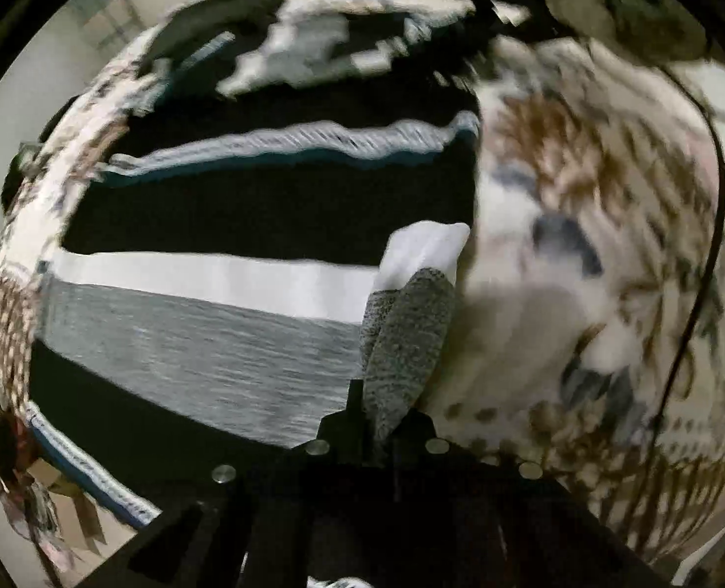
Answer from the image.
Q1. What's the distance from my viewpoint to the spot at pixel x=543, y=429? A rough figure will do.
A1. Roughly 12 cm from the viewpoint.

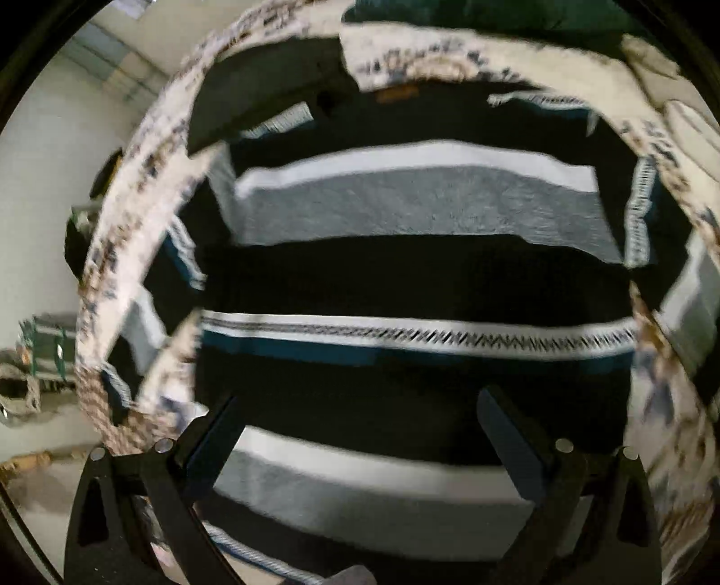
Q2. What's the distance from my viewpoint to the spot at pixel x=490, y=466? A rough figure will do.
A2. Roughly 16 cm from the viewpoint.

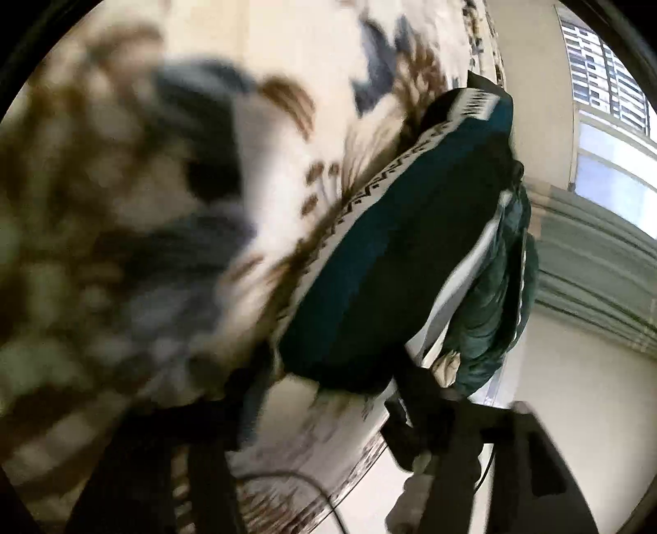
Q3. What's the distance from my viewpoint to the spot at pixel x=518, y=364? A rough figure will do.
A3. Roughly 102 cm from the viewpoint.

